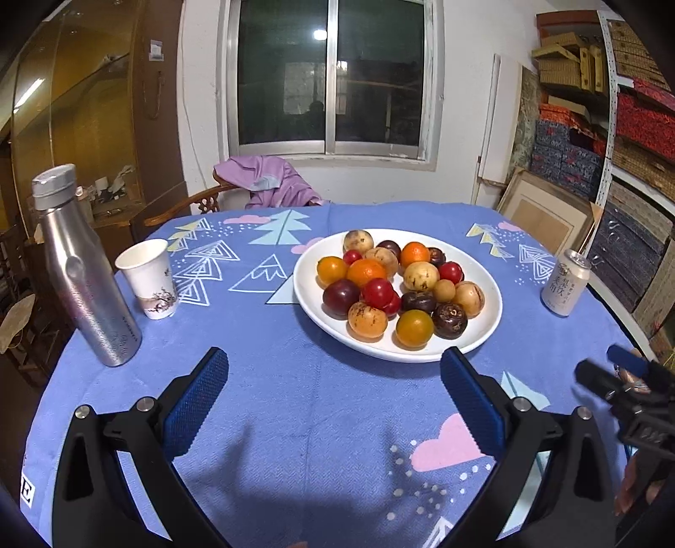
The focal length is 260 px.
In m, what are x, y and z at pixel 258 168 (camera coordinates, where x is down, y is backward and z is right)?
(-0.457, -0.985, -0.312)

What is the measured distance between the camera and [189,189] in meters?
1.23

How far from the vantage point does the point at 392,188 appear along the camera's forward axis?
1356 mm

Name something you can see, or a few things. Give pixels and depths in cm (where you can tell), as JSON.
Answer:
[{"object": "pale drink can", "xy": [565, 281]}, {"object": "white paper cup", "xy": [150, 276], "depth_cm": 24.3}, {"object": "tall brushed-silver metal bottle", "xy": [87, 278]}, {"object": "blue cloth", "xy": [321, 405], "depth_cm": 20.3}, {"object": "wide white ceramic plate", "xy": [490, 304], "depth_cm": 27.3}]

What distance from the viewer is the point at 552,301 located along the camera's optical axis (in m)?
0.29

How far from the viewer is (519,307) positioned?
1.013ft

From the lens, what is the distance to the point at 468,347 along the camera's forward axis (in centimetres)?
20.7

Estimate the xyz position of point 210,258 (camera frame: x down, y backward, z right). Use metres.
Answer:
(-0.031, -0.387, -0.200)

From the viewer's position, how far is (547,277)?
0.36 metres

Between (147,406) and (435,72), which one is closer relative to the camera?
(147,406)

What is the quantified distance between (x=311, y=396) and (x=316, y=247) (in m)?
0.21

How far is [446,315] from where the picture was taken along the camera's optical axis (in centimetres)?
25.2

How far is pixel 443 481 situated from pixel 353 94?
1.54m

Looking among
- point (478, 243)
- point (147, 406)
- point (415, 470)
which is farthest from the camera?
point (478, 243)

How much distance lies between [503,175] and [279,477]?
1755 millimetres

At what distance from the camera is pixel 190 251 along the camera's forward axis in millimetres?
399

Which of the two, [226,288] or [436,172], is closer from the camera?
[226,288]

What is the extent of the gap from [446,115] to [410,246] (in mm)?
1253
